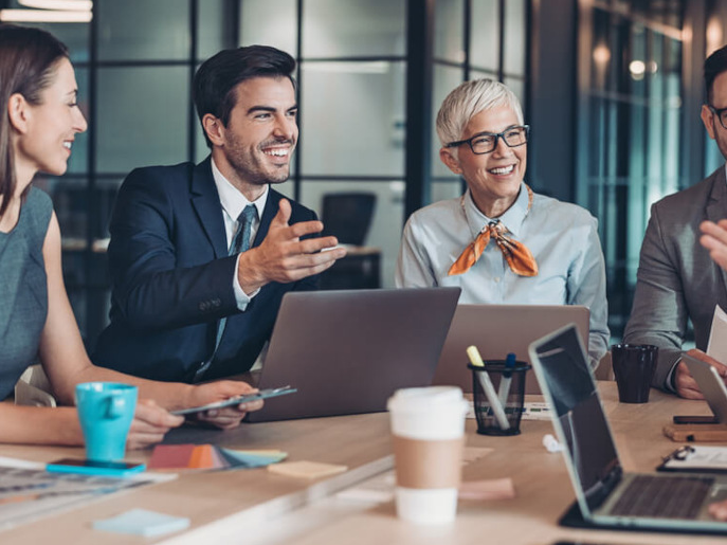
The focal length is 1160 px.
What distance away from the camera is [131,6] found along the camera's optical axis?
20.7 feet

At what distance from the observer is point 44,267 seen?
2.10 metres

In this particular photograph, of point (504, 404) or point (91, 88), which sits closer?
point (504, 404)

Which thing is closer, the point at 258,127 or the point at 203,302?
the point at 203,302

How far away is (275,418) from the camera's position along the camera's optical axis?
190cm

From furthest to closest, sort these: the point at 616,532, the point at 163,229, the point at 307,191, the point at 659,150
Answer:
1. the point at 659,150
2. the point at 307,191
3. the point at 163,229
4. the point at 616,532

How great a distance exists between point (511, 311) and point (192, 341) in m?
0.78

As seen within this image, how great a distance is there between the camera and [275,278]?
2.09 m

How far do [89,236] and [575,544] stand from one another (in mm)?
5516

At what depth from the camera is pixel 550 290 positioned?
280 cm

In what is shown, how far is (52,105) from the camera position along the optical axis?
2.01 m

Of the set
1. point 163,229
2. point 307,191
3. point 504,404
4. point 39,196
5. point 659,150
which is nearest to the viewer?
point 504,404

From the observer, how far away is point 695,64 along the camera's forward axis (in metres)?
10.7

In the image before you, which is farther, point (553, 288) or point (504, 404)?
point (553, 288)

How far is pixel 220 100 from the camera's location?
8.76 ft

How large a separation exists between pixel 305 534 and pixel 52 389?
107 cm

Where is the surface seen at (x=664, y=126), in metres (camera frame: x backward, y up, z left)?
(-10.20, 1.30, -2.67)

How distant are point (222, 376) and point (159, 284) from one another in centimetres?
27

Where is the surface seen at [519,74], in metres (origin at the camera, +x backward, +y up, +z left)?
(-7.19, 1.24, -0.97)

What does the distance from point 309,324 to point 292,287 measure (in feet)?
2.81

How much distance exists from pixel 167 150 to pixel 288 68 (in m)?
3.66

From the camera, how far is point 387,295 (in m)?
1.84

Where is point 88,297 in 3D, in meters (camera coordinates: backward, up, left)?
(-6.38, -0.14, 1.50)
